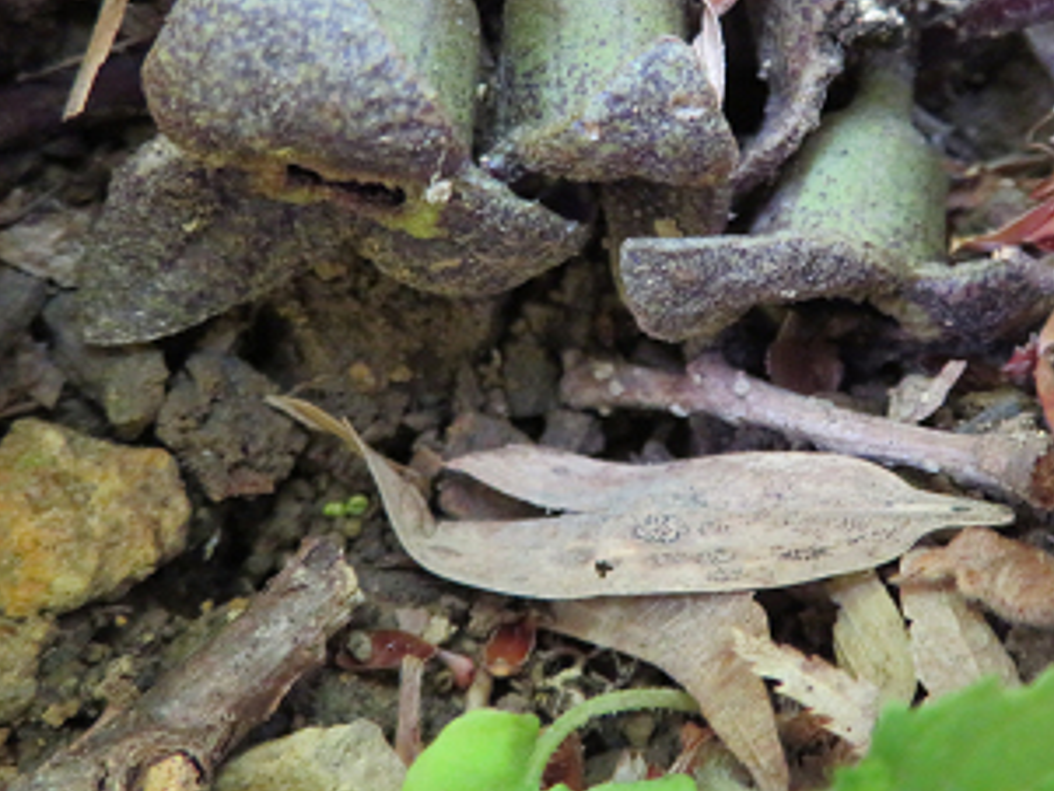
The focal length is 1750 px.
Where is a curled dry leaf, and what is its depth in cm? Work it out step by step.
Position in the image: (663, 519)
Opposite edges: (271, 400), (1006, 519)
Span in pixels = sqrt((1006 - 271)**2 + (519 - 400)**2) = 745 px
Real span ~ 4.5 cm
Depth = focal length * real span / span in pixels = 1750 * 4.5 / 745 = 10.6 cm
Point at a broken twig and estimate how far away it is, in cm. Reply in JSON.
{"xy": [824, 425], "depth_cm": 10.8}
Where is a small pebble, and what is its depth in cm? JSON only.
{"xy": [71, 516], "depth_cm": 10.6}
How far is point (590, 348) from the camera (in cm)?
11.8
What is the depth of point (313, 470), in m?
0.114
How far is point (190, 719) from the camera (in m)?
0.100
